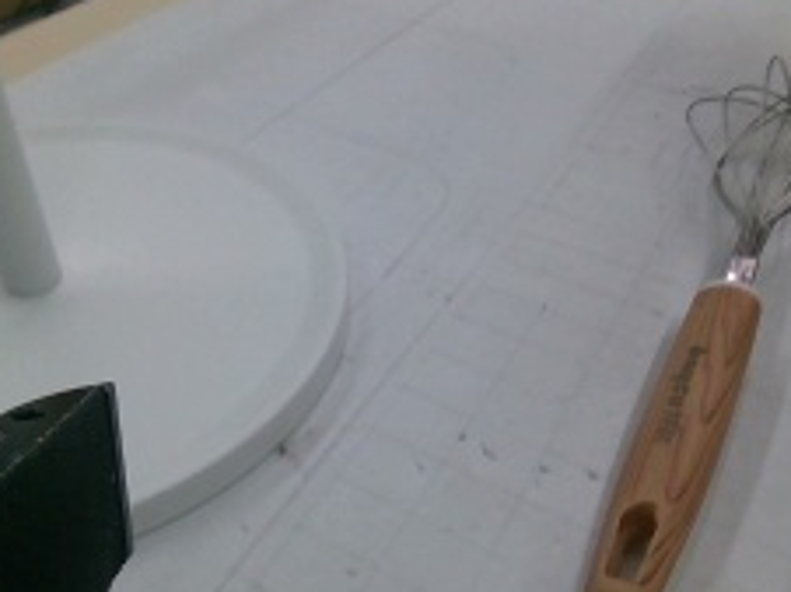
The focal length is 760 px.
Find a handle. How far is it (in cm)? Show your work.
Position in the image: (670, 464)
Edge pixels: (636, 439), (710, 469)
Size in the image = √((710 − 636)² + (469 − 439)²) = 80 px
Real size ≈ 2.1 cm
Distance = focal length × real size / size in the image = 760 × 2.1 / 80 = 19.9 cm
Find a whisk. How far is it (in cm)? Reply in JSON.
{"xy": [768, 127], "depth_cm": 37.7}
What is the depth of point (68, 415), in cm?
8.6
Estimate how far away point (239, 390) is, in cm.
22.2
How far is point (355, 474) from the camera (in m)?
0.216
